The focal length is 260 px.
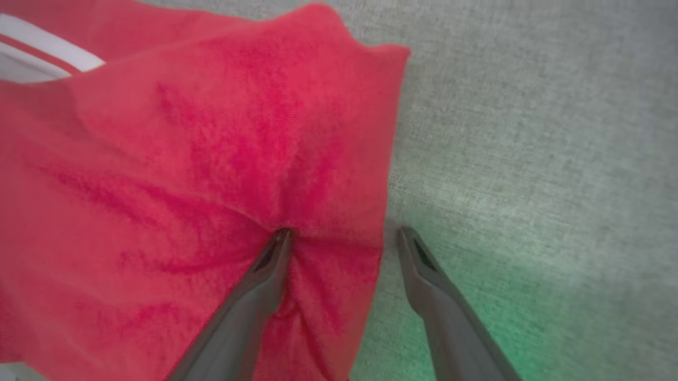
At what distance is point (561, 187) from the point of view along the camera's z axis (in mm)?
86

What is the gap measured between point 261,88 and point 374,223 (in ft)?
0.211

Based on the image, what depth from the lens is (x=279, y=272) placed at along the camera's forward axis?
0.278 feet

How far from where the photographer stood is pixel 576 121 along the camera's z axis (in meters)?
0.087

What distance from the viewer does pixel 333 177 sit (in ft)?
0.305

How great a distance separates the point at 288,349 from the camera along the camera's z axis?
9.6 centimetres

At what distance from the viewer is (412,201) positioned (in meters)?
0.094

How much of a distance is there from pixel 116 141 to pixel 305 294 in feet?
0.329

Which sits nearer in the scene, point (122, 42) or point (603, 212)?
point (603, 212)

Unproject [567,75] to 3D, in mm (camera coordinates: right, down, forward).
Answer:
(79, -40, 89)

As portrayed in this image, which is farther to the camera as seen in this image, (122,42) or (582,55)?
(122,42)

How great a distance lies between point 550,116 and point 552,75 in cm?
1.5

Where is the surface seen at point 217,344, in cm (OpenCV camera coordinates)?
(-2.8, 3.6, 5.9)

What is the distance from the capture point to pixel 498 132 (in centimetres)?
9.1

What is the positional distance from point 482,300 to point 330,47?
0.101m

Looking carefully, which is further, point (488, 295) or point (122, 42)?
point (122, 42)

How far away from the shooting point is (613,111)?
0.280 ft

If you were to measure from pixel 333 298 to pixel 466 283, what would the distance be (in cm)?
4.6

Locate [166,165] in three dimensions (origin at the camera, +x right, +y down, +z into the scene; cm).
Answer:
(-7.1, -0.9, 10.6)

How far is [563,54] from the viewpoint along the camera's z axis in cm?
9.0

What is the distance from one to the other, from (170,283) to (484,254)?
4.71 inches
